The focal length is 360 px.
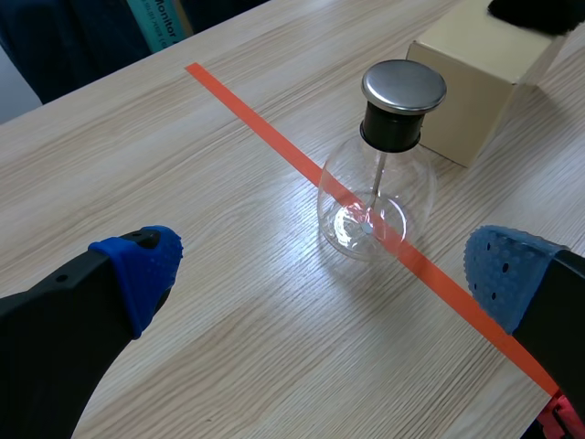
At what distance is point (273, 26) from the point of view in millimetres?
520

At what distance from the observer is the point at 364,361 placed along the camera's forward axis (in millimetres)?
274

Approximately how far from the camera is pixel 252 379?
0.272 m

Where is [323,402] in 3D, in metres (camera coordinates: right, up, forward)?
(0.020, -0.128, 0.260)

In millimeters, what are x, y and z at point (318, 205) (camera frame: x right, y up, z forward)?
(20, 18, 309)

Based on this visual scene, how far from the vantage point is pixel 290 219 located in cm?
34.5

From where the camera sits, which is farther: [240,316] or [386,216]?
[240,316]

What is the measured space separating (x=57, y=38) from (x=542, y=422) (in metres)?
0.695

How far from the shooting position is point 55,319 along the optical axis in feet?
0.223

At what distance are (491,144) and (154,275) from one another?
0.392 meters

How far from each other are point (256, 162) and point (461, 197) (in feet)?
0.690

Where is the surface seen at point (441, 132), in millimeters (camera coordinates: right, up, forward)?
(146, 95, 361)

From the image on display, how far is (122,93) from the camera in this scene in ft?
1.518

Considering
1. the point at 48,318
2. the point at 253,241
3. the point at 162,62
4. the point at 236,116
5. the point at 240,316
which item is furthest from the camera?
the point at 162,62

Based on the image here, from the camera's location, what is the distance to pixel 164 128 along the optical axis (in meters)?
0.422

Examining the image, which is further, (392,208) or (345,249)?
(345,249)

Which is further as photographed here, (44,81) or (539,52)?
(44,81)

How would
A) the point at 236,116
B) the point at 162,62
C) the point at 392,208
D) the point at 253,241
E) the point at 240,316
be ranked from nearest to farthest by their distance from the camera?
1. the point at 392,208
2. the point at 240,316
3. the point at 253,241
4. the point at 236,116
5. the point at 162,62

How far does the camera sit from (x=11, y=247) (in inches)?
13.71

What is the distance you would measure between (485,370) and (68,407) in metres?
0.279

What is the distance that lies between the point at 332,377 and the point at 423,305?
9.5 centimetres

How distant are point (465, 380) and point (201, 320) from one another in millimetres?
209

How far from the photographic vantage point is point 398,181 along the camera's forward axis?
10.16 inches
